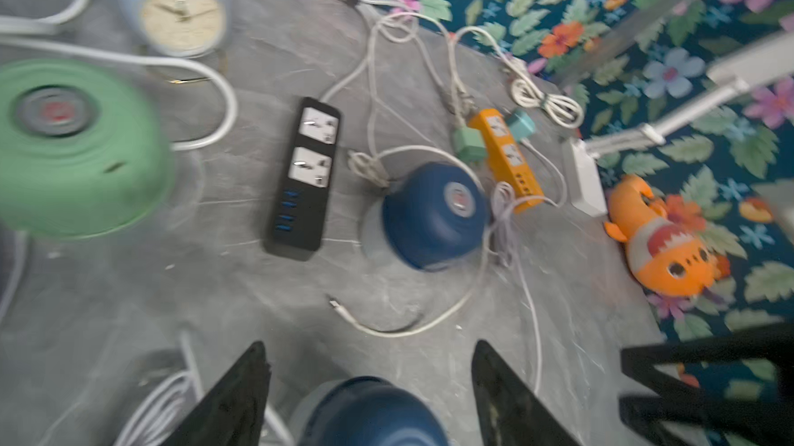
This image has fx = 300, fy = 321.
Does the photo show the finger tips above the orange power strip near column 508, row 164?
No.
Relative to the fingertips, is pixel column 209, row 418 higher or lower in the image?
Pixel column 209, row 418 is lower in the image.
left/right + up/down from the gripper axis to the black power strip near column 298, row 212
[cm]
Shift 6.9 centimeters left and 5.3 centimeters down.
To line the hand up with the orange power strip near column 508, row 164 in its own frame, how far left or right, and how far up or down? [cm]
Go 19.9 centimeters right and 8.9 centimeters down.
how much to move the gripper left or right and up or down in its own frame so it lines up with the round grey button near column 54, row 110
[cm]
Move the gripper 15.4 centimeters left and 5.4 centimeters up.
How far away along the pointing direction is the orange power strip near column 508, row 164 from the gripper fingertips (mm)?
The orange power strip near column 508, row 164 is 354 millimeters ahead.
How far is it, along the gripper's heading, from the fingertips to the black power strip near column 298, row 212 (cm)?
16.7 centimeters more.
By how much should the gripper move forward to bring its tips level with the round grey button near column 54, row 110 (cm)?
8.1 centimeters forward.
